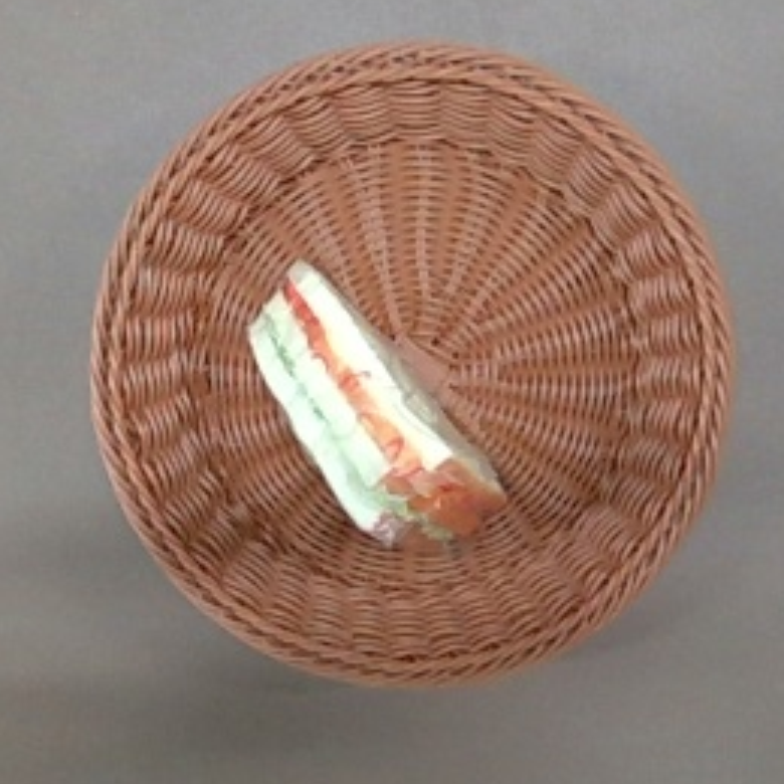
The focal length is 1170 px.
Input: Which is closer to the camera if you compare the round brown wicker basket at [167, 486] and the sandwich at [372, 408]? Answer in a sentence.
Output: Checking the round brown wicker basket at [167, 486] against the sandwich at [372, 408], the one with less depth is the sandwich.
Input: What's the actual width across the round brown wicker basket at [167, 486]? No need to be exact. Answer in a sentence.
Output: The round brown wicker basket at [167, 486] has a width of 11 inches.
